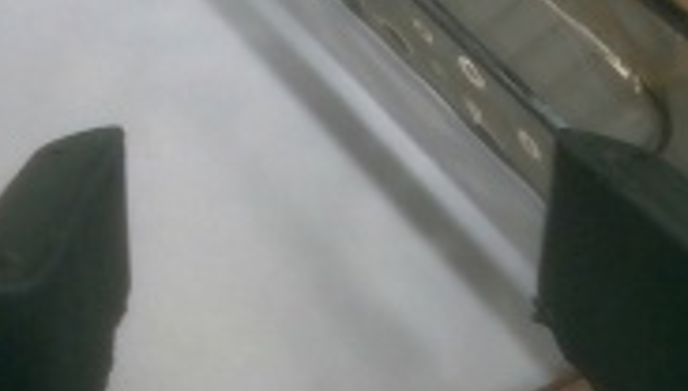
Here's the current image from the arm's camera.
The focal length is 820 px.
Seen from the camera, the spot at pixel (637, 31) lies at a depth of 0.109 metres.
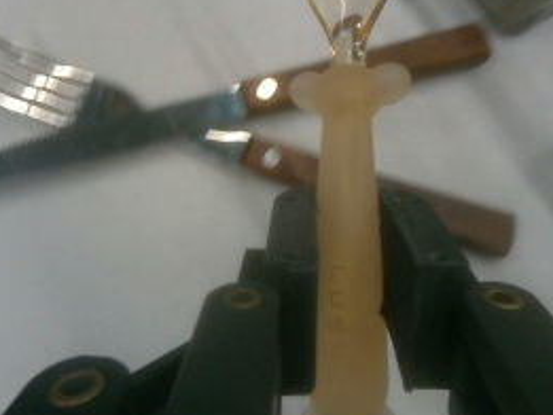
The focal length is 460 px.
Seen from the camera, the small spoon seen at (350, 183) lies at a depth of 0.080 metres.
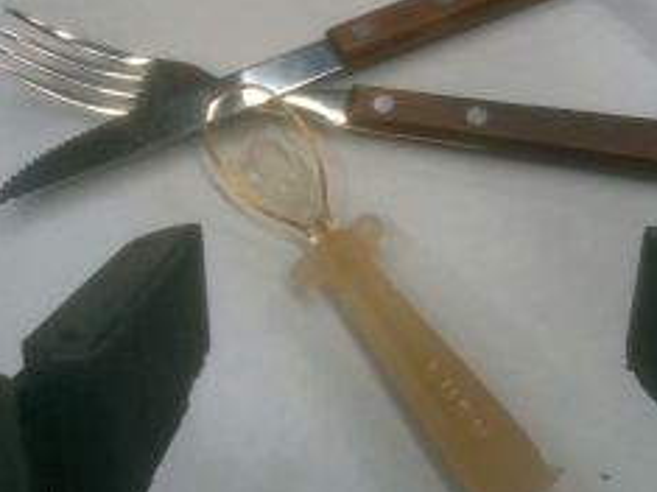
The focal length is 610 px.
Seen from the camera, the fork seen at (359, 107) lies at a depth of 0.172 metres.
